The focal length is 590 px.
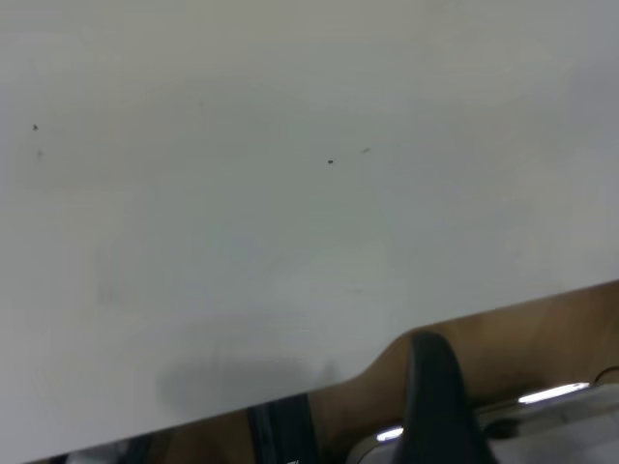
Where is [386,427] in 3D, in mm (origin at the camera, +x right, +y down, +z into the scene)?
(48, 131, 411)

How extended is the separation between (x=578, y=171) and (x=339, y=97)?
0.190 meters

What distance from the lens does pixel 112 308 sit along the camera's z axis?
406 millimetres

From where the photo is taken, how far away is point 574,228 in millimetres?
447

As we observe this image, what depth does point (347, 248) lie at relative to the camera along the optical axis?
1.407 feet

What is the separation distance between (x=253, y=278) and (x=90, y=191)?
0.129m

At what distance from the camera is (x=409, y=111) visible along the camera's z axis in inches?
17.71

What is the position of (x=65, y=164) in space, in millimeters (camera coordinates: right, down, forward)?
(-176, -52, 419)

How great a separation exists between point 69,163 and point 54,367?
0.140m

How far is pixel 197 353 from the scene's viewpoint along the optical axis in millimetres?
407

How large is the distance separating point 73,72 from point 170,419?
25.4cm

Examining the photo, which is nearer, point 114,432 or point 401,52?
point 114,432

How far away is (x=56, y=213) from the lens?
1.354ft

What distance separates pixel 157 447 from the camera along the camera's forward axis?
0.398 m

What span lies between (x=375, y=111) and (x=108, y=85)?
0.642 feet

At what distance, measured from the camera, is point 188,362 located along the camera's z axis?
40.5 cm

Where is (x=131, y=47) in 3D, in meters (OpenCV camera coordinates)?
(-0.135, -0.140, 0.437)

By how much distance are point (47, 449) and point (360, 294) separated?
0.230 meters

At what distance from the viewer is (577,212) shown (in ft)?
1.473
